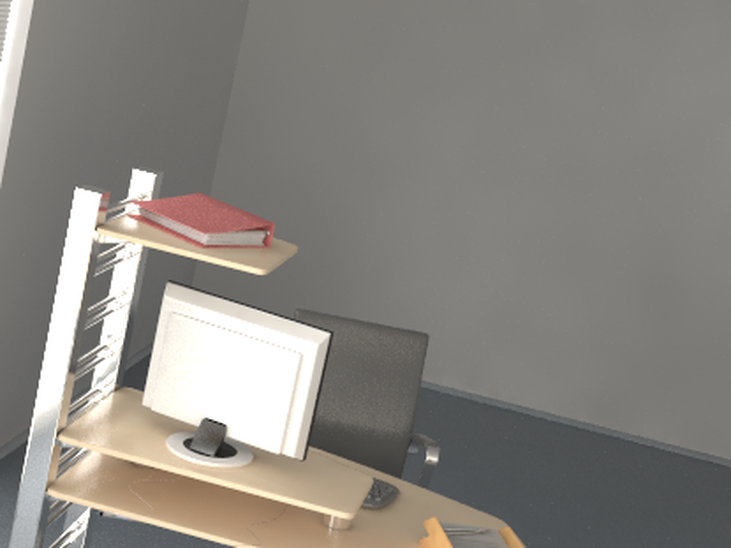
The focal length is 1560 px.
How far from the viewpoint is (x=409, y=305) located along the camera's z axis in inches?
345

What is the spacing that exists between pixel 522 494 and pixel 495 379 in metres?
1.43

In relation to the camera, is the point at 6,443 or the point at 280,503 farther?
the point at 6,443

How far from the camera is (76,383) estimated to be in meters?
7.28

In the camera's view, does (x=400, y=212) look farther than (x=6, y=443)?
Yes

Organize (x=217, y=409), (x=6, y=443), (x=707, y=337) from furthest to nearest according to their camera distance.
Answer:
(x=707, y=337), (x=6, y=443), (x=217, y=409)

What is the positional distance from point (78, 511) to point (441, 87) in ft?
14.0

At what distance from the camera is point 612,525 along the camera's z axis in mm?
7215

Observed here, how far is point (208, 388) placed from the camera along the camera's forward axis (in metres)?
4.38

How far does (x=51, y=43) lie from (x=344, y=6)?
9.54ft

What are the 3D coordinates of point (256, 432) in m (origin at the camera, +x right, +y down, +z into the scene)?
(-0.30, 0.44, 4.35)

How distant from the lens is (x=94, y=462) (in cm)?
458

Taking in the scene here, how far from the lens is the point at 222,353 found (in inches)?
171

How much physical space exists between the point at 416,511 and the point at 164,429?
81 cm

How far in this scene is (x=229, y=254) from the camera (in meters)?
4.18

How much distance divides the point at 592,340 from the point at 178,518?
4655mm

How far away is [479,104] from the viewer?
334 inches

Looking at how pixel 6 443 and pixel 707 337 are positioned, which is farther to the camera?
pixel 707 337

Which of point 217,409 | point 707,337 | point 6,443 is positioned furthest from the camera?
point 707,337

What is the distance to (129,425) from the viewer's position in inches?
176

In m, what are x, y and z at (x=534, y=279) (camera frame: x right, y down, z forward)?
(0.93, 0.03, 8.61)

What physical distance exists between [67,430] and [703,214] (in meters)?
4.89

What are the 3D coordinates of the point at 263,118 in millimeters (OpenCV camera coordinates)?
(-570, -867, 8719)
